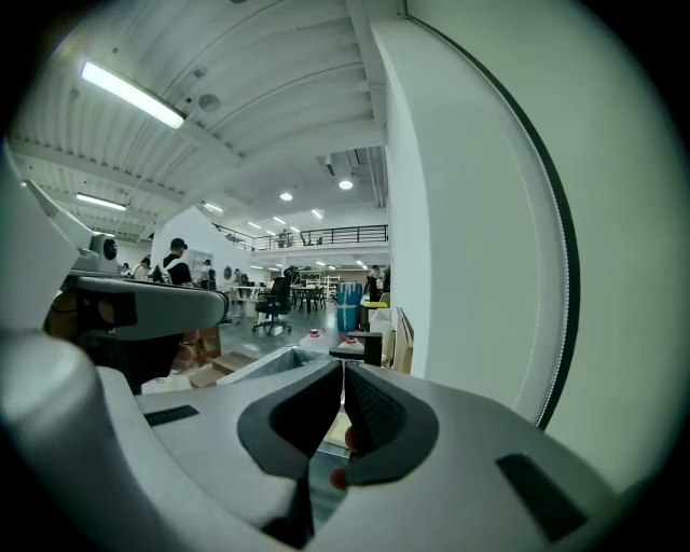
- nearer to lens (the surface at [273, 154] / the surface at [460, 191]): the surface at [460, 191]
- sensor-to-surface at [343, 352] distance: 47 cm
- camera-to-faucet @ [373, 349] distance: 43 cm
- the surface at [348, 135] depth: 148 cm
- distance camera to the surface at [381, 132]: 139 cm
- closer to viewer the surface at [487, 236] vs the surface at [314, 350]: the surface at [487, 236]
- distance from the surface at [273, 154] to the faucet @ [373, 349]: 242 cm
